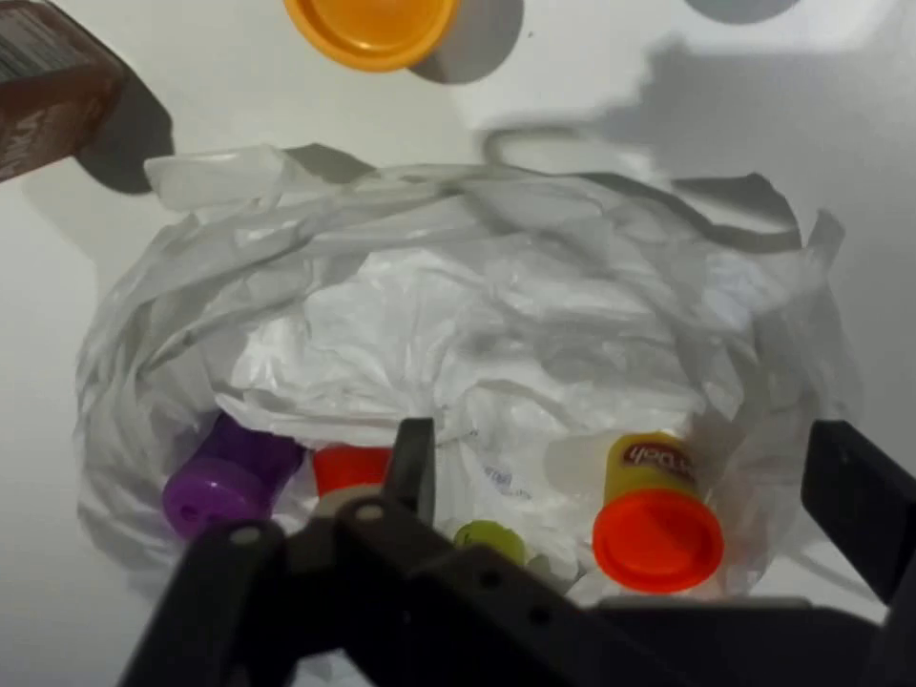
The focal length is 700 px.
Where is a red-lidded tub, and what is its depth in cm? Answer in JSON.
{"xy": [658, 541], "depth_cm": 27.6}
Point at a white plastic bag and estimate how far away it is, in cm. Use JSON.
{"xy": [496, 296], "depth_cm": 28.3}
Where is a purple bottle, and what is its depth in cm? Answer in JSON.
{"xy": [225, 476], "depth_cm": 29.3}
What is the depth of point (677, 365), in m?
0.283
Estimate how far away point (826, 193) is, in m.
0.254
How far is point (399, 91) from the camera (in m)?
0.256
